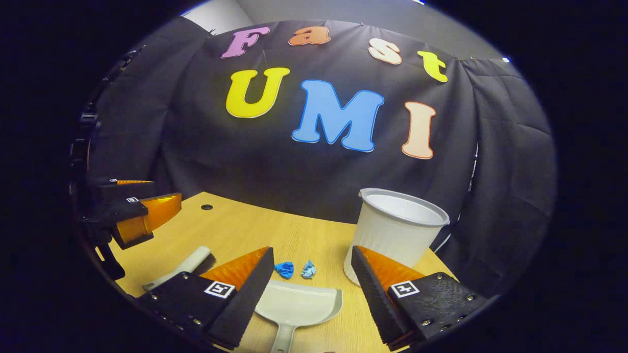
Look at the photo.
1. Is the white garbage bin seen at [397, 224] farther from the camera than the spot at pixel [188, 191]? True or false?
false
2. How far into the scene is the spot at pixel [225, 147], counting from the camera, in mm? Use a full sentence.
The distance between the lens and the spot at pixel [225, 147] is 634 mm.
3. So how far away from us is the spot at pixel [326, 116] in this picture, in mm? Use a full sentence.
The spot at pixel [326, 116] sits 579 mm from the camera.
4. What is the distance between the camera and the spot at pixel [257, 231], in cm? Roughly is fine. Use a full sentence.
The range from the camera to the spot at pixel [257, 231] is 50 cm.
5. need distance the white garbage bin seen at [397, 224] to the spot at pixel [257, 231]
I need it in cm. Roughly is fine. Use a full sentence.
A straight line from the white garbage bin seen at [397, 224] to the spot at pixel [257, 231] would be 44 cm long.
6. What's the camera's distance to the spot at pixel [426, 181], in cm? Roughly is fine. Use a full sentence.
The range from the camera to the spot at pixel [426, 181] is 60 cm.
